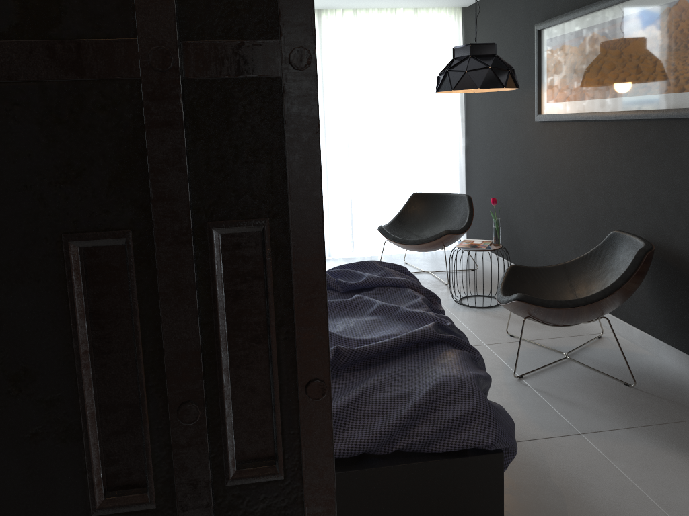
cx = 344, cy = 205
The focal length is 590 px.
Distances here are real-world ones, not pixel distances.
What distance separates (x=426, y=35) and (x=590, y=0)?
2314mm

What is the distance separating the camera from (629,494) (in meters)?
2.16

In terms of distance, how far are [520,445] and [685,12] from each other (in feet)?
7.41

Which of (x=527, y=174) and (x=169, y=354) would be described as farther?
(x=527, y=174)

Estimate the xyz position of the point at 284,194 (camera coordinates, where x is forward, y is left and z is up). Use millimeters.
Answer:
(592, 59, 11)

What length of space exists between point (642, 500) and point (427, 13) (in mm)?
4844

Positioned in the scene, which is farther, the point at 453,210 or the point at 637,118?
the point at 453,210

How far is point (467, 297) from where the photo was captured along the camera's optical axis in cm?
429

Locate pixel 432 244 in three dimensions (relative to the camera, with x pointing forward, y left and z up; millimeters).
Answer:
(4981, -742, -335)

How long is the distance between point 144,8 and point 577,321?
9.91ft

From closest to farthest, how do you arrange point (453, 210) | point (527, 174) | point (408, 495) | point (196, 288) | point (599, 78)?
point (196, 288) < point (408, 495) < point (599, 78) < point (527, 174) < point (453, 210)

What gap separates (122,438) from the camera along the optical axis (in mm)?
590

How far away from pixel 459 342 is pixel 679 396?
4.50 ft

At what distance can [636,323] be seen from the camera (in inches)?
139

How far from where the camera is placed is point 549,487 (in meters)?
2.21

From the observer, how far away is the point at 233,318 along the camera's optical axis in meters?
0.61

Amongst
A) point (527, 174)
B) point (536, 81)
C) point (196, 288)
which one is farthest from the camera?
point (527, 174)

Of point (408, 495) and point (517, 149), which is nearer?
point (408, 495)

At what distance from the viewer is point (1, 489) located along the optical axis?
0.57 m

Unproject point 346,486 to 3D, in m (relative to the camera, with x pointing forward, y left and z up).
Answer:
(1.79, -0.01, -0.85)

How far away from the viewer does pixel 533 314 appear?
3092 mm

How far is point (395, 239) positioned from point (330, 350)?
306cm

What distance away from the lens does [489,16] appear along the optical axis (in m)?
5.40
